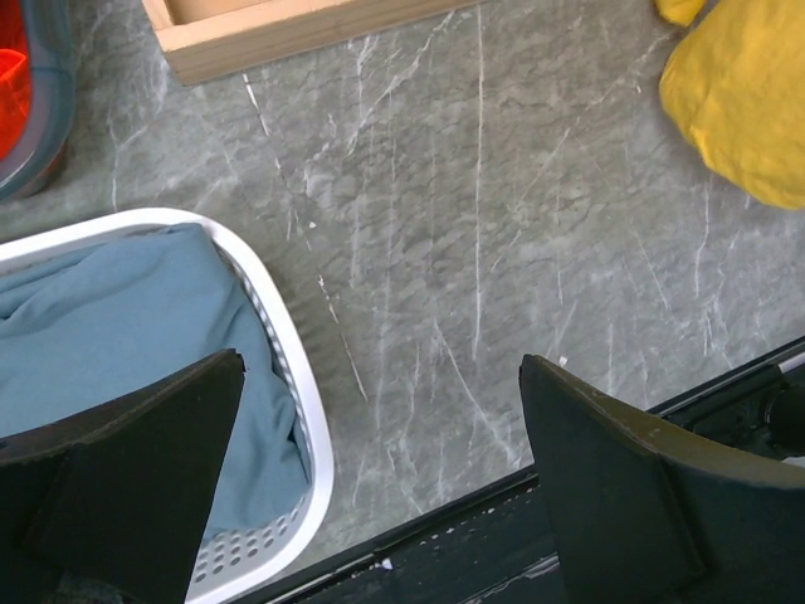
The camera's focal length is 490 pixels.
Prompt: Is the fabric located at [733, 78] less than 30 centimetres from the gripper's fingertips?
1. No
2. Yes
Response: 1

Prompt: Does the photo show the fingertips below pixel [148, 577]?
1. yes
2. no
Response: 2

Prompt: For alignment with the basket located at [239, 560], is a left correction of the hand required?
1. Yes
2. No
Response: 1

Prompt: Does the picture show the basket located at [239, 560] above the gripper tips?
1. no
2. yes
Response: 1

